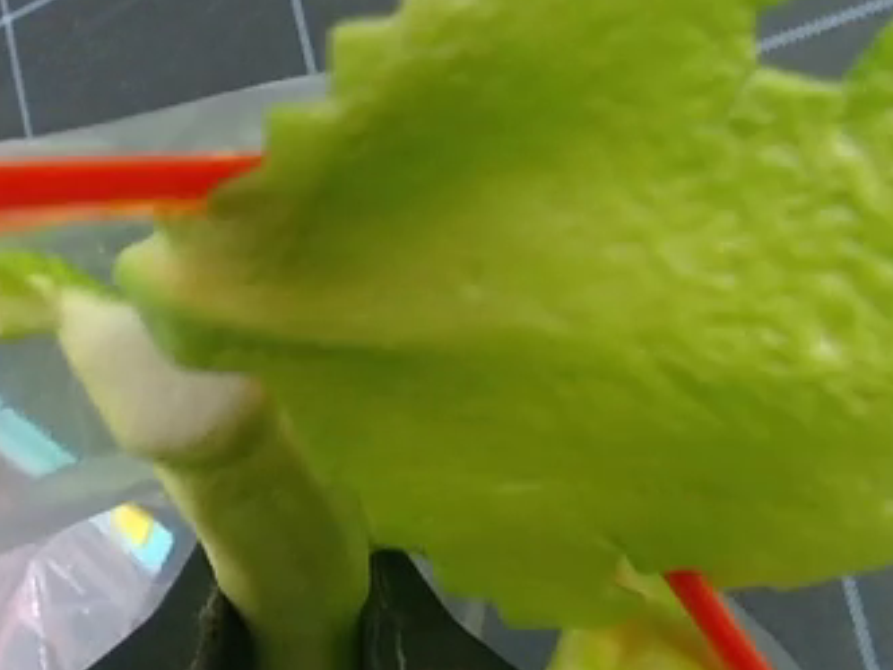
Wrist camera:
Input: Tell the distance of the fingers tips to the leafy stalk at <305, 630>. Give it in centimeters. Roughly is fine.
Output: 3 cm from the fingertips.
